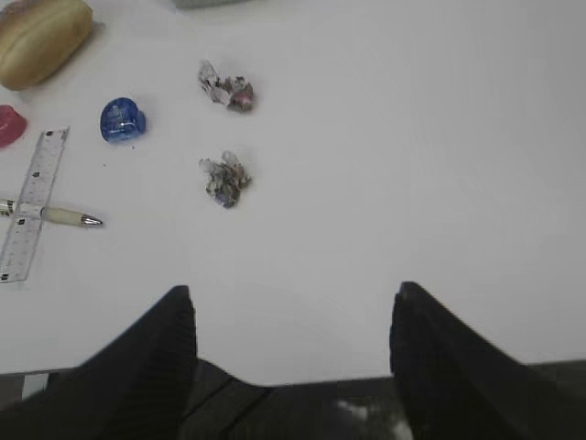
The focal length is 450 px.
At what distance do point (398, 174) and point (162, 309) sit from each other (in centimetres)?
28.4

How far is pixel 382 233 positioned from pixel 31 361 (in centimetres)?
28.2

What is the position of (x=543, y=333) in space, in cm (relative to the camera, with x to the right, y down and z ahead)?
(16.1, 8.5, 29.4)

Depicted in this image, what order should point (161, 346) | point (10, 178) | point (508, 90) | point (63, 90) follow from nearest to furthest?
point (161, 346)
point (508, 90)
point (10, 178)
point (63, 90)

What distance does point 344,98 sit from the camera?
0.400 m

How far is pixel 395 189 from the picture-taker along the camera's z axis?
0.354m

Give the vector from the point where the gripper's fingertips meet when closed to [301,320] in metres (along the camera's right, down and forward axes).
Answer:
(0.006, 0.059, 0.201)

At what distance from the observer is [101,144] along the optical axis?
0.422 metres

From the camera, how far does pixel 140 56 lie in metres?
0.466

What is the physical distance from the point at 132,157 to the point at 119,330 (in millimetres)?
154

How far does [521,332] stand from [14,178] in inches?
17.32

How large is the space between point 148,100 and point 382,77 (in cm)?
22.3

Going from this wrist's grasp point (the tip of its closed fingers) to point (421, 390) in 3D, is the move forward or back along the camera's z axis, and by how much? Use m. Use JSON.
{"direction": "back", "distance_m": 0.023}

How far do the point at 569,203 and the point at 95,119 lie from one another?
41.3cm

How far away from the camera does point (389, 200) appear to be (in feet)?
1.150

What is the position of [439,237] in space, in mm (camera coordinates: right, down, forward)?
(107, 26, 332)

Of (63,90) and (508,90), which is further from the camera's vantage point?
(63,90)

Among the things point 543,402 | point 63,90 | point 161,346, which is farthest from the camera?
point 63,90

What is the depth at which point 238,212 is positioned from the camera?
36.7 centimetres

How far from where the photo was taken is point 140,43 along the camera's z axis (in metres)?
0.474

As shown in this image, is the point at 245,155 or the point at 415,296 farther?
the point at 245,155

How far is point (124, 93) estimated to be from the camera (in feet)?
1.464

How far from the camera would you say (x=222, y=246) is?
1.170ft

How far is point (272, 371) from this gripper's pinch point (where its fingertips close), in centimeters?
21.1

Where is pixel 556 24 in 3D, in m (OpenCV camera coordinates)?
(0.231, -0.157, 0.399)

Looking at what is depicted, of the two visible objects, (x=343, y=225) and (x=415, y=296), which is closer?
(x=415, y=296)

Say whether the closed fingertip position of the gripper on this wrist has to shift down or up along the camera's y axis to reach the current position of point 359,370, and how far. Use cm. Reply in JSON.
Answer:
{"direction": "down", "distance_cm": 8.7}
